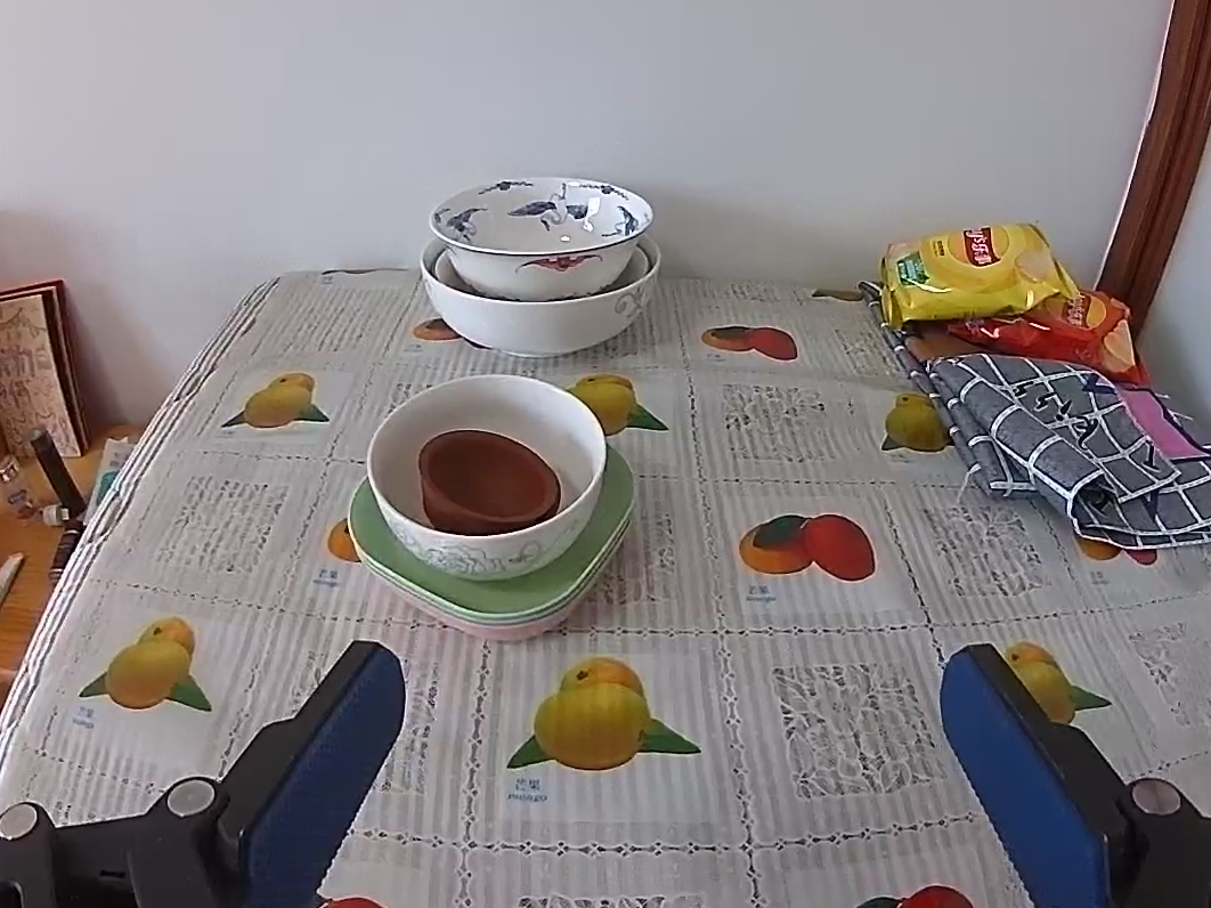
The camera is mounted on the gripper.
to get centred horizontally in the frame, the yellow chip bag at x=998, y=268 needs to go left.
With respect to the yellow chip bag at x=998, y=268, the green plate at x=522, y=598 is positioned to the left in the frame.
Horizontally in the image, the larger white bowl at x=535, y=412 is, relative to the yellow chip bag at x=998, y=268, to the left.
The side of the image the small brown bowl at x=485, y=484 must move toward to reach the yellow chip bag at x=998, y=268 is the right.
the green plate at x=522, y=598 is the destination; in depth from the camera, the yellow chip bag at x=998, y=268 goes closer
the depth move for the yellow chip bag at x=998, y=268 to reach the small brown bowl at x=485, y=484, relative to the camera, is closer
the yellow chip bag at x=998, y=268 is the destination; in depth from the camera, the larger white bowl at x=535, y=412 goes farther
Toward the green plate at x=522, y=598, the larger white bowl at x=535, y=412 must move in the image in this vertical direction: down.
